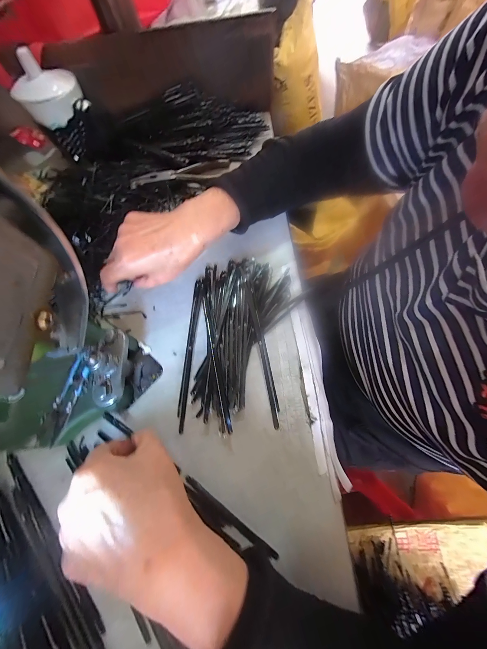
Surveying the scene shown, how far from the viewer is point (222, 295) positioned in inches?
11.46

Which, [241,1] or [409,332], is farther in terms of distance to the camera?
[241,1]

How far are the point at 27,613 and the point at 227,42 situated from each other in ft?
2.412

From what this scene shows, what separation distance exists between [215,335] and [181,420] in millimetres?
99

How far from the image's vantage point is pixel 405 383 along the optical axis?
21.1 centimetres

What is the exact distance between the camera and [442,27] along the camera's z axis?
4.333 ft

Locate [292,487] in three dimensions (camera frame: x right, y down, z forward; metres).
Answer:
(0.047, 0.156, 0.218)

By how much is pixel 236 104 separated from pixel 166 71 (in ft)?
0.416

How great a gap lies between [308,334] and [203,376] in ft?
0.431

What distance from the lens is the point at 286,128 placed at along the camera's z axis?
1.248m

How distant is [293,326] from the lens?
278mm

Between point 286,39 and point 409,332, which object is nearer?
point 409,332

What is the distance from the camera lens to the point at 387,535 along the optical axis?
35.5 centimetres

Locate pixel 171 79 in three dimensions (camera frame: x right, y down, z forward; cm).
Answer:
(-12.2, -41.5, 38.6)

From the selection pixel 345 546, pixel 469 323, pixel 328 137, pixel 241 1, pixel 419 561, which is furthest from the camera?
pixel 241 1

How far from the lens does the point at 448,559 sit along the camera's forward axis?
1.119ft

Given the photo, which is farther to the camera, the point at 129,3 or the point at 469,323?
the point at 129,3

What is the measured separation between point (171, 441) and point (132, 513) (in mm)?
96

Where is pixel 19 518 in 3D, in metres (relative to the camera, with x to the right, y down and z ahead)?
(-0.216, 0.188, 0.220)

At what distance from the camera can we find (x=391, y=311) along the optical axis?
226 millimetres

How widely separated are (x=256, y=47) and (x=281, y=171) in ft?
0.925

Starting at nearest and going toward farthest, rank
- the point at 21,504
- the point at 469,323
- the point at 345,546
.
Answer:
1. the point at 469,323
2. the point at 345,546
3. the point at 21,504

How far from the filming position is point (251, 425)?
0.241 m
